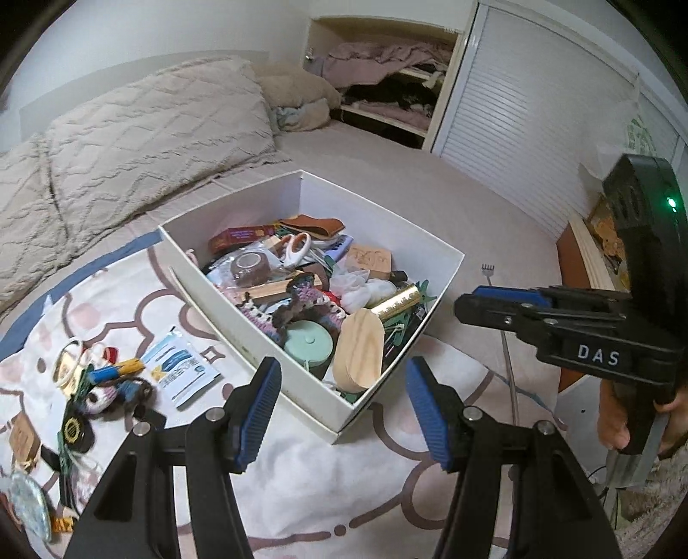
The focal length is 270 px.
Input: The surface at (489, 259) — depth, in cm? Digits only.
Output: 54
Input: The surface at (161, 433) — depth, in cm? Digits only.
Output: 6
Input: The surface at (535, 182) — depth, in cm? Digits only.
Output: 73
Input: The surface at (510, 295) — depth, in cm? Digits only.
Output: 15
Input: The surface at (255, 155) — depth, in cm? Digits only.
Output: 66
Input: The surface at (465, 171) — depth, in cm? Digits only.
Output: 91
